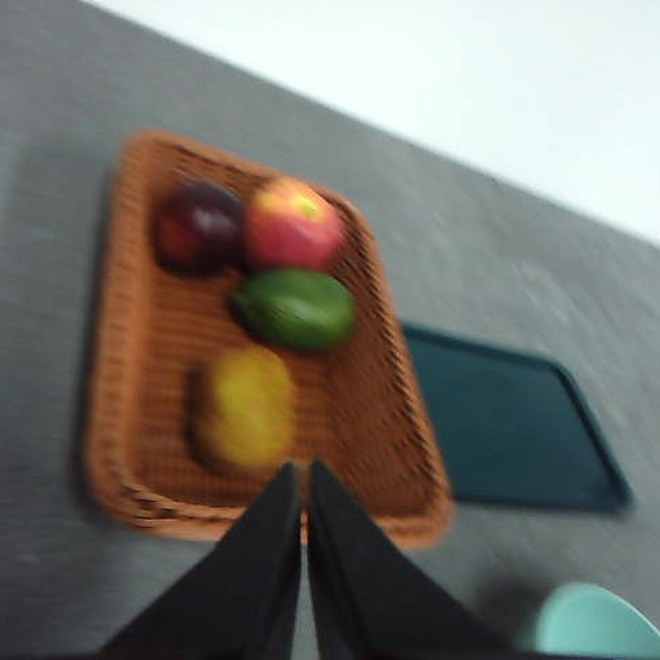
For the gripper to distance itself from the brown wicker basket near (164, 322), does it need to move left or right? Format: JSON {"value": "right"}
Which way, left or right, should the brown wicker basket near (164, 322) be dragged across the image to reach the teal bowl near (583, 618)? Format: JSON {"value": "right"}
Up or down: where is the teal bowl near (583, 618) in the image relative to the brown wicker basket near (164, 322)? Format: JSON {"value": "down"}
